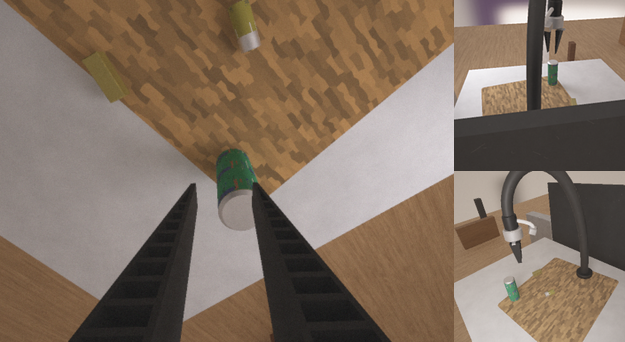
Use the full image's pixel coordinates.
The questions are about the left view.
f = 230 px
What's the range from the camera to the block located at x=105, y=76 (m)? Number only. 0.282
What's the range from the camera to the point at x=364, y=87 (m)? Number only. 0.329
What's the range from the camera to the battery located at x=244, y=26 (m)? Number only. 0.267
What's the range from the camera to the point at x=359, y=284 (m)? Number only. 1.617
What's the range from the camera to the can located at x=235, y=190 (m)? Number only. 0.239
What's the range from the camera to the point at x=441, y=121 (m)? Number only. 0.360
